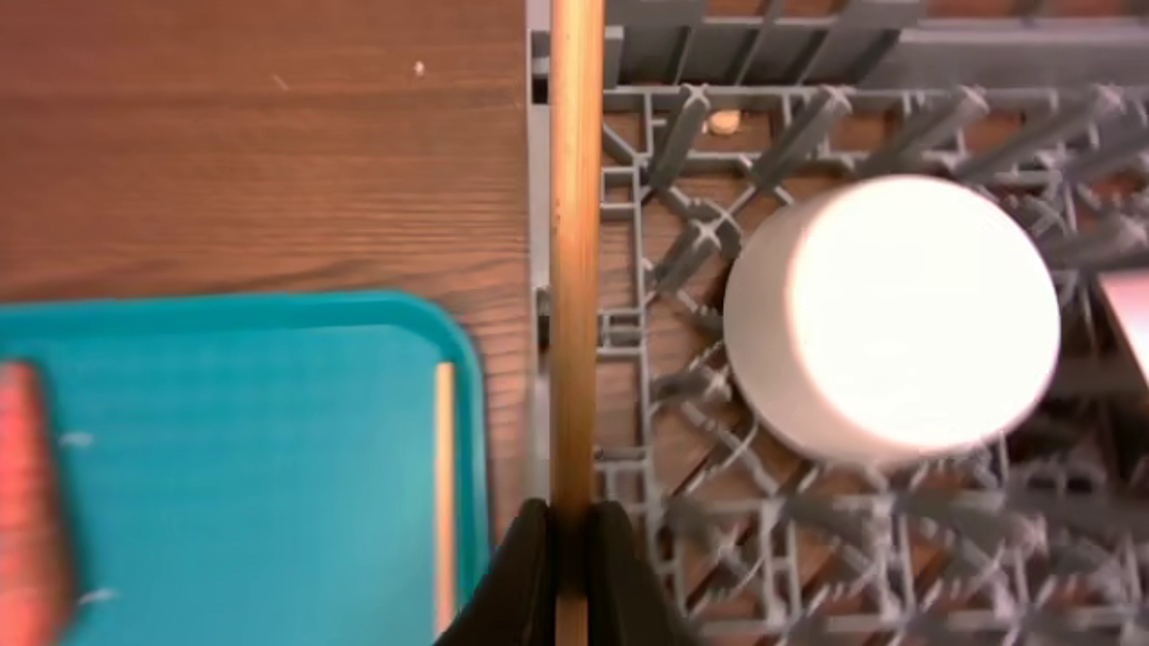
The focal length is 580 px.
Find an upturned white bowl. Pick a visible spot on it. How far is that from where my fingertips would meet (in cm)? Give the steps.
Where the fingertips would meet: at (568, 534), depth ≈ 9.5 cm
Upturned white bowl: at (893, 313), depth ≈ 20.2 cm
Forward = object depth - fingertip depth = 20.2 - 9.5 = 10.7 cm
Right of the fingertips ≈ 11.3 cm
Down from the fingertips ≈ -3.7 cm
Straight-line distance = √(forward² + right² + down²) = √(10.7² + 11.3² + (-3.7)²) = 16.0 cm
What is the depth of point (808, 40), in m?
0.26
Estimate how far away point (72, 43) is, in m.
0.31
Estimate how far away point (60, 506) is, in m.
0.26
